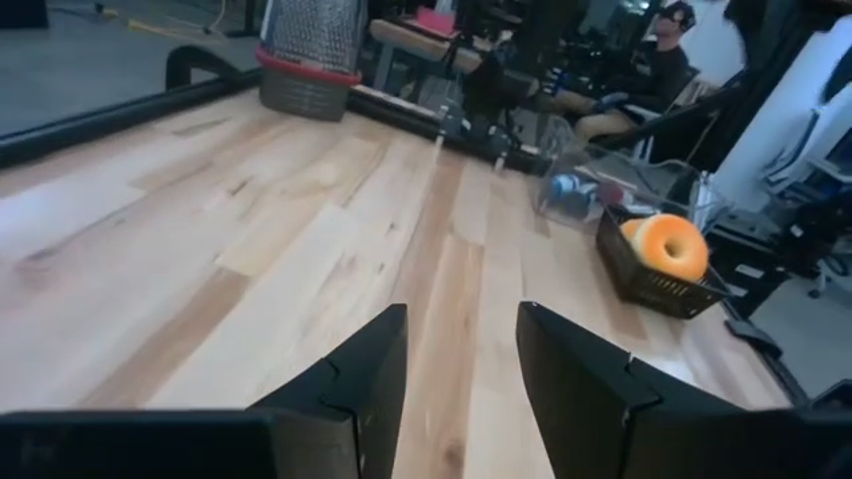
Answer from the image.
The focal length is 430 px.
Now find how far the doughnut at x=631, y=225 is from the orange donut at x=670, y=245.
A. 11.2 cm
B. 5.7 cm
B. 5.7 cm
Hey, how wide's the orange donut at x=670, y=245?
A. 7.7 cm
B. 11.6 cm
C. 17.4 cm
A. 7.7 cm
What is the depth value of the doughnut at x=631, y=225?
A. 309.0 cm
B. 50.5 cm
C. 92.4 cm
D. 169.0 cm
B. 50.5 cm
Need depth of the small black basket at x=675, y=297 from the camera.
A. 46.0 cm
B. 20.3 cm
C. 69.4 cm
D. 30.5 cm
A. 46.0 cm
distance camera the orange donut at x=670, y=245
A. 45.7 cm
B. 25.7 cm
A. 45.7 cm
